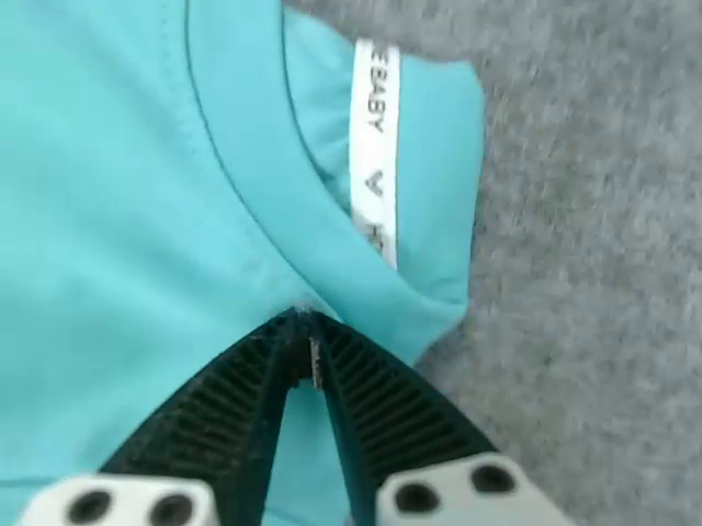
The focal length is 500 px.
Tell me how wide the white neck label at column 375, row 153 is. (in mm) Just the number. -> 13
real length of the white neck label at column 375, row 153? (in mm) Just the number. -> 53
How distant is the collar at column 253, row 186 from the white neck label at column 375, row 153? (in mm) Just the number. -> 34
